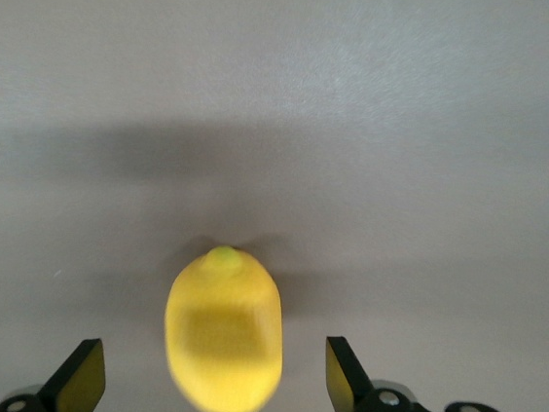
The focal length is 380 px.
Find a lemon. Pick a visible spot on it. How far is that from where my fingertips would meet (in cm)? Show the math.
Where the fingertips would meet: at (215, 344), depth: about 16.4 cm
Lemon: at (223, 307), depth: about 17.7 cm
Ahead = object depth - fingertip depth = 17.7 - 16.4 = 1.3 cm
Right of the fingertips: about 0.3 cm
Down from the fingertips: about -1.3 cm
Distance = sqrt(ahead^2 + right^2 + down^2) = sqrt(1.3^2 + 0.3^2 + (-1.3)^2) = 1.9 cm
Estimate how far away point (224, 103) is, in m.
0.201
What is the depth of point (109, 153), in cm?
21.2
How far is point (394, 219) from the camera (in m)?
0.211
